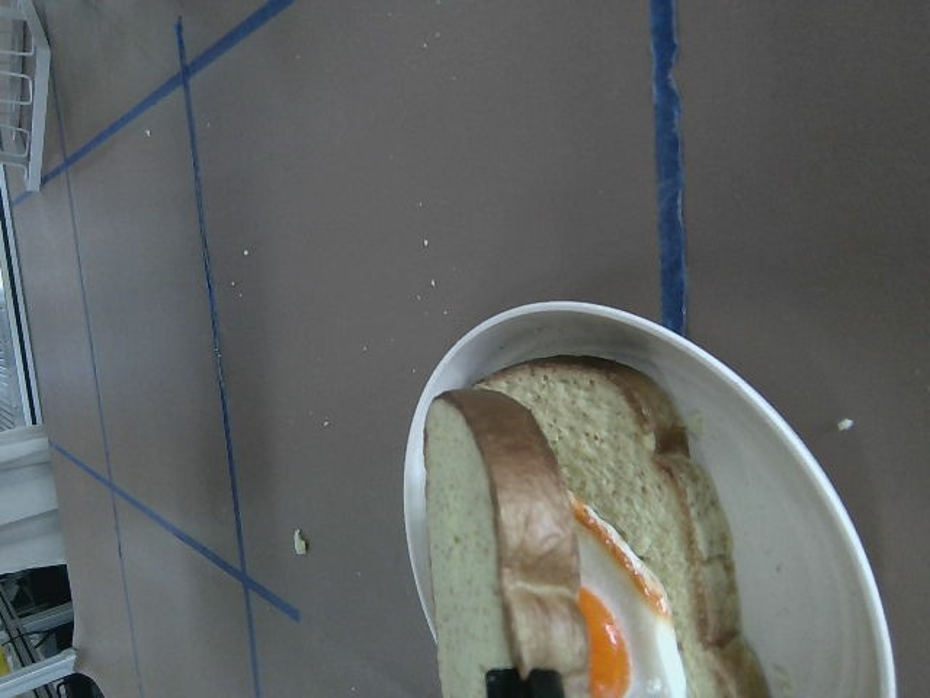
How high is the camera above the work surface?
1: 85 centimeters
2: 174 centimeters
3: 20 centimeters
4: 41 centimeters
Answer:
3
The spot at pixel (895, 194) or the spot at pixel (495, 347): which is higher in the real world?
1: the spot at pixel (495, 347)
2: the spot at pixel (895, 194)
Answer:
1
